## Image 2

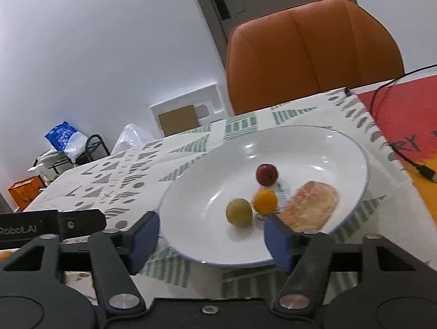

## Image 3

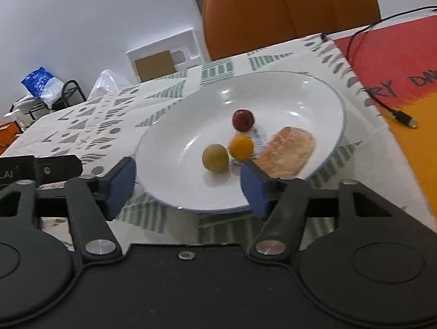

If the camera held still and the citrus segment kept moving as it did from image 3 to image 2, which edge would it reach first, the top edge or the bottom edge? the bottom edge
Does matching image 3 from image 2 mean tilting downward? yes
